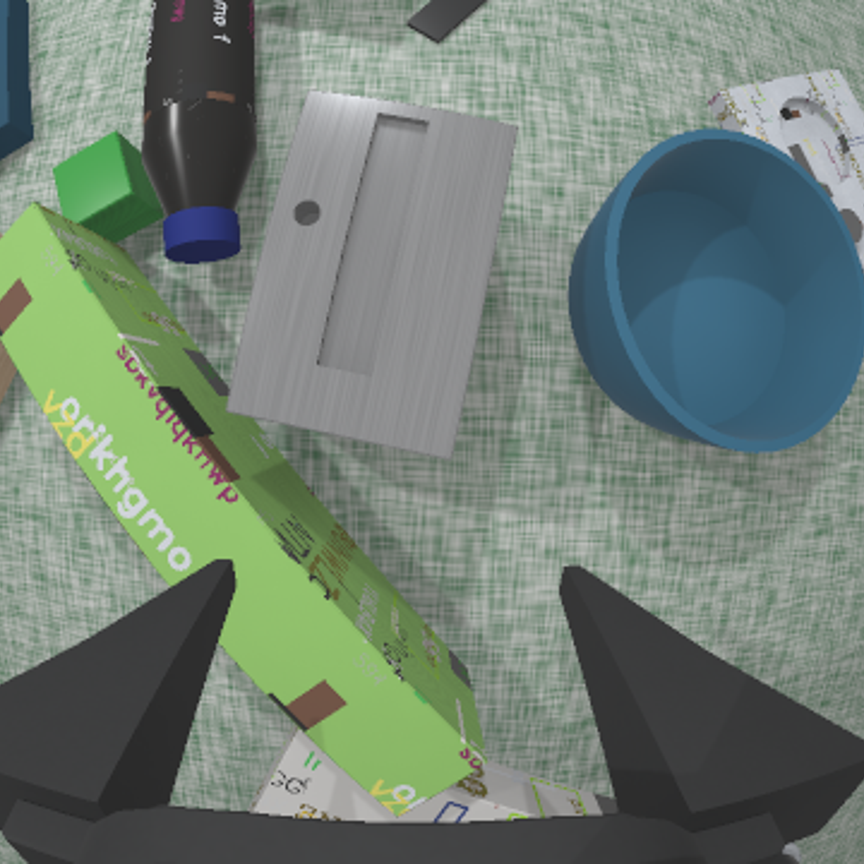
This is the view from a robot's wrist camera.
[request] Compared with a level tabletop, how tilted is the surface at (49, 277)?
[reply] 0°
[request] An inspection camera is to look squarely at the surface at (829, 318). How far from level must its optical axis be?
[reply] 3°
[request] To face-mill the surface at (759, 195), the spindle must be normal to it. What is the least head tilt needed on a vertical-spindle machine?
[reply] 86°
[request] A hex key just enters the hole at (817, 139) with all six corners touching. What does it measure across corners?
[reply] 5.0 cm
